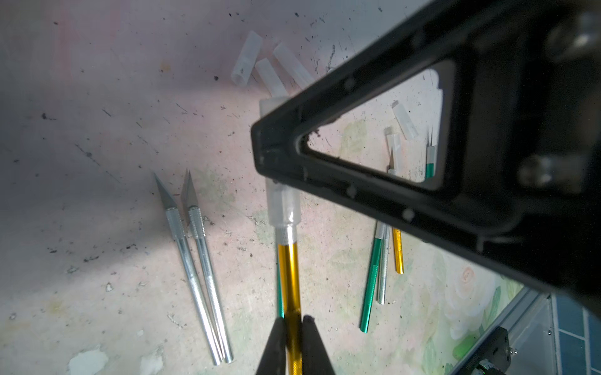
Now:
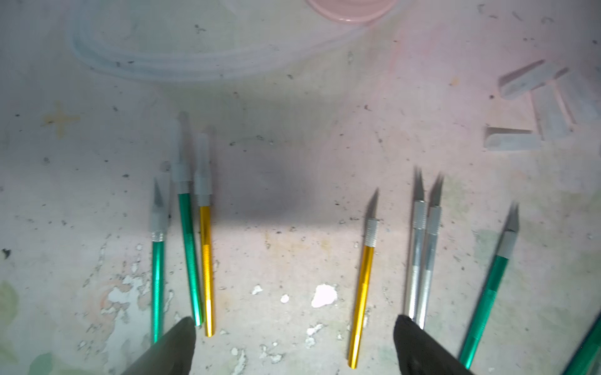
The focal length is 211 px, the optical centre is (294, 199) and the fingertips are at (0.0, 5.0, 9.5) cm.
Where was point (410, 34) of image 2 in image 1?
[74, 13]
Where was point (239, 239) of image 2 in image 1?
out of view
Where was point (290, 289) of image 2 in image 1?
out of view
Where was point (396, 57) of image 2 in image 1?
[66, 44]
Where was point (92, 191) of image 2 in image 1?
out of view
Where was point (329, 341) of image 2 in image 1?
out of view
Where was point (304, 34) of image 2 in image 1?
out of view
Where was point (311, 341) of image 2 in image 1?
out of view
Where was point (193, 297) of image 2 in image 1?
out of view
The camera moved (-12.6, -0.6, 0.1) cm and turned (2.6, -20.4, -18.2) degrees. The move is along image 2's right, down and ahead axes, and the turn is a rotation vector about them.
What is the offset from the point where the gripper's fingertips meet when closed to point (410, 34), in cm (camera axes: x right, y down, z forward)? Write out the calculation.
In image 1: (74, 13)
Lens distortion: small
Without the rotation = (74, 13) rotated by (-2.6, 20.4, 18.2) degrees = (243, 28)
Disparity in x = 243 - 410 = -167 px
Pixels from centre = 243 - 294 = -51 px
Depth = (focal length * move right - pixels from centre * move ahead) / disparity = (211 * (-12.6) - (-51) * 0.1) / (-167) = (-2658.6 - (-5.1)) / (-167) = -2653.5 / (-167) = 15.9 cm
Right of the camera ≈ 8.8 cm
Down from the camera ≈ -11.7 cm
From the fingertips = (right, down, depth) - fingertips = (8.8, -11.7, 15.9) - (0.0, 5.0, 9.5) = (8.8, -16.7, 6.4) cm
Between the fingers? no
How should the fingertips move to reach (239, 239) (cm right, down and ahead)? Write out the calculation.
In image 1: out of view, so can't triangulate
Estimated depth ≈ 16.1 cm
Right of the camera ≈ -4.2 cm
Down from the camera ≈ 2.9 cm
From the fingertips = (right, down, depth) - fingertips = (-4.2, 2.9, 16.1) - (0.0, 5.0, 9.5) = (-4.2, -2.1, 6.6) cm
Between the fingers? no
